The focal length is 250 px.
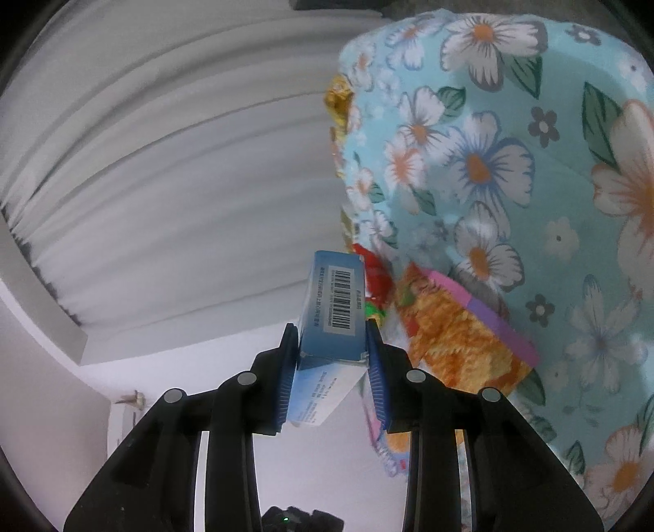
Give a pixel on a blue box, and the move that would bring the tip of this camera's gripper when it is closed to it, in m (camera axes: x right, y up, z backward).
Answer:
(333,315), offset (0.000, 0.015, 0.012)

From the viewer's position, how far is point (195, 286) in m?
1.177

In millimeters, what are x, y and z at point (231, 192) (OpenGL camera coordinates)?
(-424, 329, -968)

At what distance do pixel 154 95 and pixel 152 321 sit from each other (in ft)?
4.052

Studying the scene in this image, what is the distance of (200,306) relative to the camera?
1261mm

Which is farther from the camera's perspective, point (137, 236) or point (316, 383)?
point (137, 236)

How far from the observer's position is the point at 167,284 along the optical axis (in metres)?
1.118

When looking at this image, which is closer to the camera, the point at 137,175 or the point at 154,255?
the point at 137,175

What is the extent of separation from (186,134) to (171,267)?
653mm

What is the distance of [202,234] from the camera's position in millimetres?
1036

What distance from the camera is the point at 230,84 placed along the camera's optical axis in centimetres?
67.7

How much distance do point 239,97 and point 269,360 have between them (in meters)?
0.984

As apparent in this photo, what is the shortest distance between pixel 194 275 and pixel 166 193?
0.444 meters

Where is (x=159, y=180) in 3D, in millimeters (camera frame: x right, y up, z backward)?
(-725, 376, -823)

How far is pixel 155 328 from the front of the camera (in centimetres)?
122.9

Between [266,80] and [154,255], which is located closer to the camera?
[266,80]

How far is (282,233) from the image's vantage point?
1.152 metres

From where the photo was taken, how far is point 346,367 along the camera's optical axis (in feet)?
0.349
